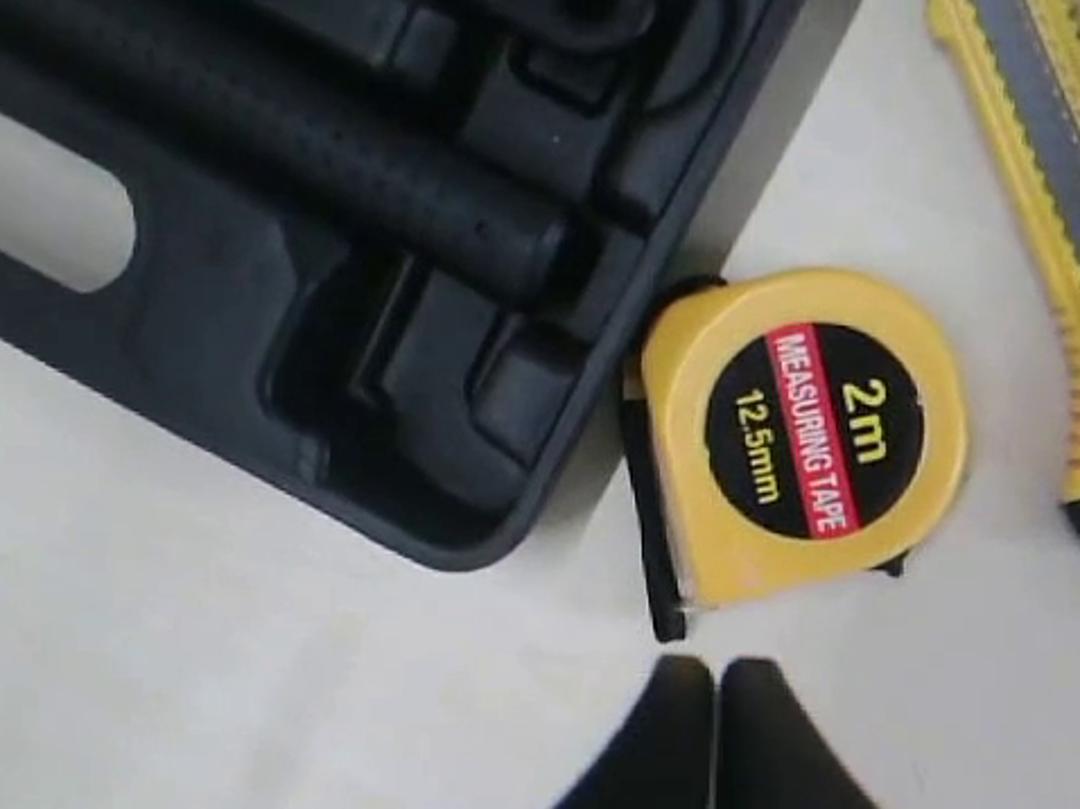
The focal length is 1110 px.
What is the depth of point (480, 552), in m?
0.211
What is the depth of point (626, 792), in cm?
8.6
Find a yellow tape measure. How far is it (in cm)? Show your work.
Pixel: (805, 410)
Endpoints: (634, 457), (962, 406)
Size in pixels = sqrt((962 - 634)**2 + (457 - 406)**2) = 332 px
Real size ~ 6.5 cm
Depth = focal length * real size / size in pixels = 1110 * 6.5 / 332 = 21.7 cm
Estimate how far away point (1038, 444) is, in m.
0.222
